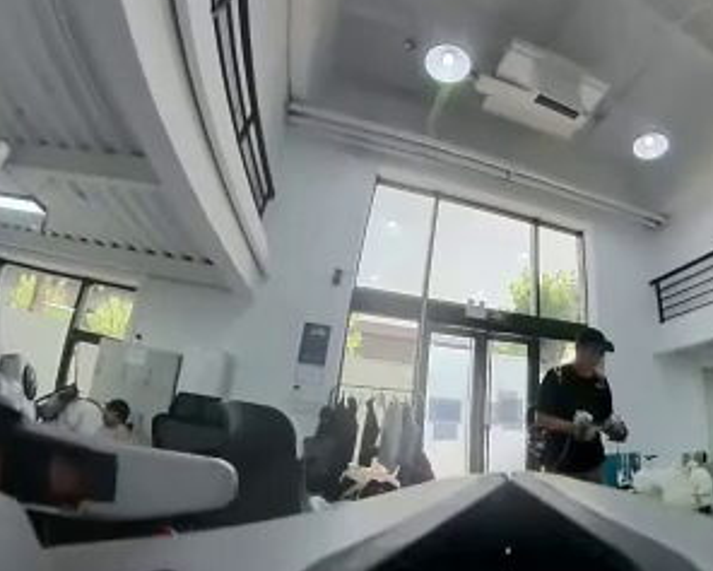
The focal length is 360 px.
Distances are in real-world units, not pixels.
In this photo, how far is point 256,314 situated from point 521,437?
3.545 m

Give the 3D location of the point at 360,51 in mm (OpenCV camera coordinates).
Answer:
(-151, -3223, 4812)

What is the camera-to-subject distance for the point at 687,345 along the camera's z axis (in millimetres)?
3501

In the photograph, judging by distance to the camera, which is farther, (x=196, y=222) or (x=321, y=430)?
(x=321, y=430)

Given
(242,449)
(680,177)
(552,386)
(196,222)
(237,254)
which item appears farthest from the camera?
(680,177)

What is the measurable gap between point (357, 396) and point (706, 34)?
6436 mm

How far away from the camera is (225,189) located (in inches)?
114.18

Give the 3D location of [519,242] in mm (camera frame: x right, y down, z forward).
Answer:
(2422, -698, 5159)

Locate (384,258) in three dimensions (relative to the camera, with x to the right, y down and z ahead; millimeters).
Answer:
(349, -346, 4852)

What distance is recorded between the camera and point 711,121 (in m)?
3.459

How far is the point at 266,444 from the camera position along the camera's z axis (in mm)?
1132

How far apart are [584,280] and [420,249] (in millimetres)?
2628

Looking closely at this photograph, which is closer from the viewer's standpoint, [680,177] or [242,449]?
[242,449]

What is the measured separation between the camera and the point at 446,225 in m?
5.160

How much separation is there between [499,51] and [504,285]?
3283 mm

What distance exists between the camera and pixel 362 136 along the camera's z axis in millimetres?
4860

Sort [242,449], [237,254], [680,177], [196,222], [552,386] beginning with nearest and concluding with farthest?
[242,449]
[552,386]
[196,222]
[237,254]
[680,177]

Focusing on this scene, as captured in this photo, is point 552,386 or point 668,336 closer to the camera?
point 552,386

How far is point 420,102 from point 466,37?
131.0cm

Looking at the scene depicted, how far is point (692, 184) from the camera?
3878 mm

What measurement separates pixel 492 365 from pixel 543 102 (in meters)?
3.326

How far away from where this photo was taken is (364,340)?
4.446m

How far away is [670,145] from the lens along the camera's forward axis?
4300 mm
